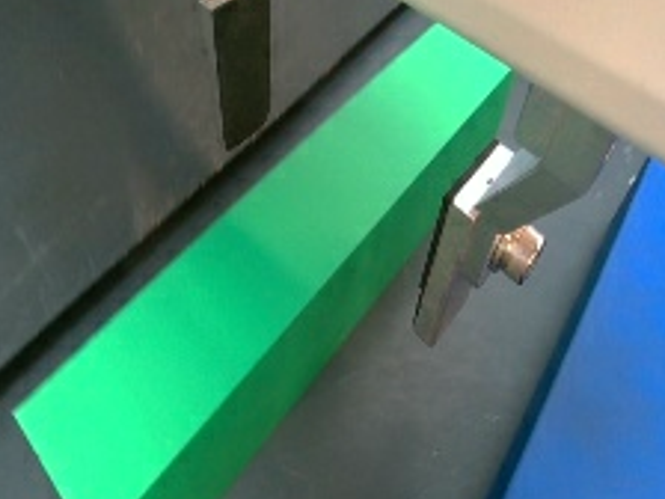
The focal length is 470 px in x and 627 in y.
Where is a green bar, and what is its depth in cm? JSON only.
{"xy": [155, 417], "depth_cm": 11.4}
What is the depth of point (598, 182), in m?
0.209
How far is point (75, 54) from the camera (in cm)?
16.3
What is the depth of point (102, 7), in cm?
16.9
